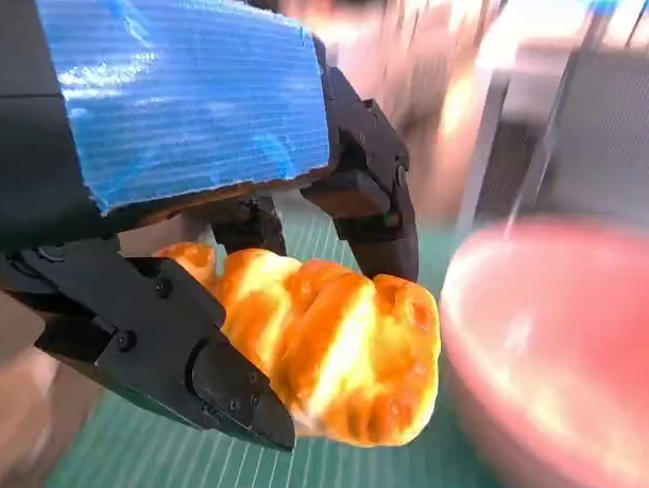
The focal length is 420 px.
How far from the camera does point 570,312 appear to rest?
0.30 meters

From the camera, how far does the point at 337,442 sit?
0.856ft

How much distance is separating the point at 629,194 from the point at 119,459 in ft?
3.69

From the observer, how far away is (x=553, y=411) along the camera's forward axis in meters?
0.28

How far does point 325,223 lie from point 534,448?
353mm

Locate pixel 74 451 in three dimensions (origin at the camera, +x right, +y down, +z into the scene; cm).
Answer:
(-15.3, 12.7, 25.2)

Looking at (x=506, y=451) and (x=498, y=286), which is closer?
(x=506, y=451)

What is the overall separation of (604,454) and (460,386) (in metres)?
0.13

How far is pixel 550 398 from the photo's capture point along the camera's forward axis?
0.938 ft

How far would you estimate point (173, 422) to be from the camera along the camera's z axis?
0.885ft

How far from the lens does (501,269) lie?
11.14 inches

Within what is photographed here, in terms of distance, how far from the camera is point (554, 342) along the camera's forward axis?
0.990 ft

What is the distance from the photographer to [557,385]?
0.29 metres

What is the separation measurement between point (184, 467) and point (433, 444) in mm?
154

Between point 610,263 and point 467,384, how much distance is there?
0.17 m

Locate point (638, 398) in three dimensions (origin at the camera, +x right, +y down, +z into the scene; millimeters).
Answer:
(212, 104, 276)

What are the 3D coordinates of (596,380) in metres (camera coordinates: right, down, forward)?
(0.193, 0.096, 0.290)

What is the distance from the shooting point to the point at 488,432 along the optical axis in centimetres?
19.4

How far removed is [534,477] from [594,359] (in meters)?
0.16

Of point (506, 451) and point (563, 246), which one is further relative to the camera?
point (563, 246)

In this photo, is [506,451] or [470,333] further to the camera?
[470,333]
